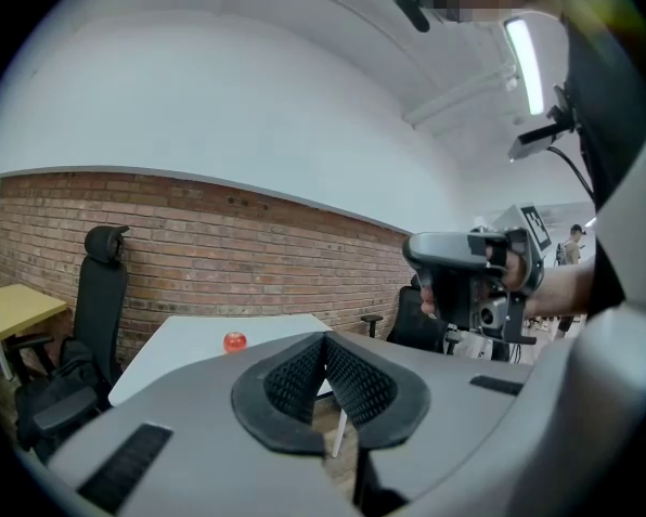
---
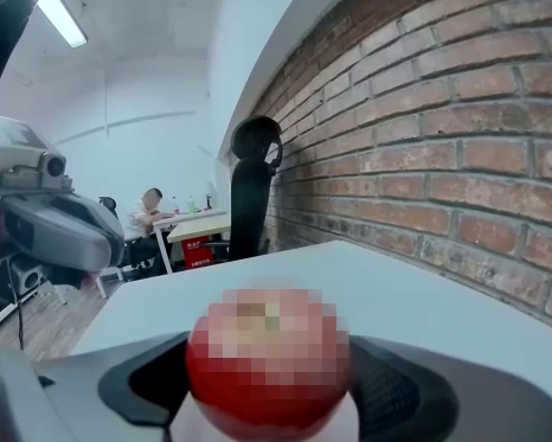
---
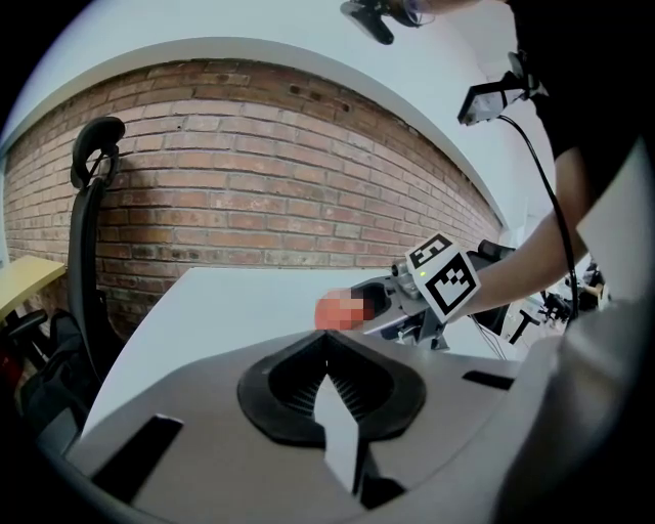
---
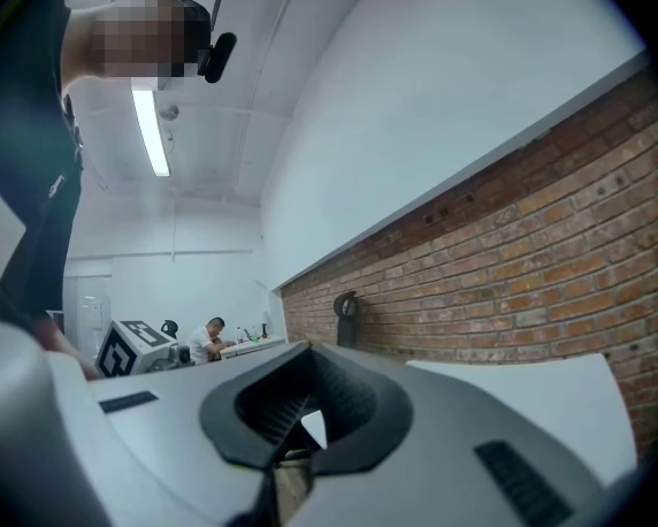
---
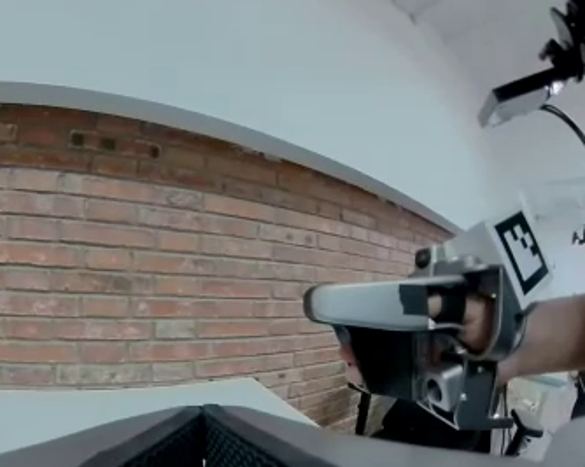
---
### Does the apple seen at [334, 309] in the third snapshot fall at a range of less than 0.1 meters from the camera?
Nope.

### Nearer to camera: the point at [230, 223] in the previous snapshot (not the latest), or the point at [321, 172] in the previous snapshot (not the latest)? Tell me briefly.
The point at [321, 172] in the previous snapshot (not the latest) is nearer the lens.

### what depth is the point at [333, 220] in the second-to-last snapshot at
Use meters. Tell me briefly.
Maybe 1.085 meters.

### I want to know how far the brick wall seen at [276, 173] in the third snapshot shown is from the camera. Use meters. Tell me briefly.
That's 0.447 meters.

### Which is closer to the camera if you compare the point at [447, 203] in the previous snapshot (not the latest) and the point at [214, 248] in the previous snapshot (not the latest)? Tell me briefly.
Closer: the point at [447, 203] in the previous snapshot (not the latest)

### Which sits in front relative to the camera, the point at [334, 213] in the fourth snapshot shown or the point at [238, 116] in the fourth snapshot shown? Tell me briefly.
The point at [334, 213] in the fourth snapshot shown is closest.

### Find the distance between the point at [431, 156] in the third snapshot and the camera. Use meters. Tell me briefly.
I'd say 0.659 meters.

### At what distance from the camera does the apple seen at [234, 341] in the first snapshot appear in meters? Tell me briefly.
It's 0.470 meters away.

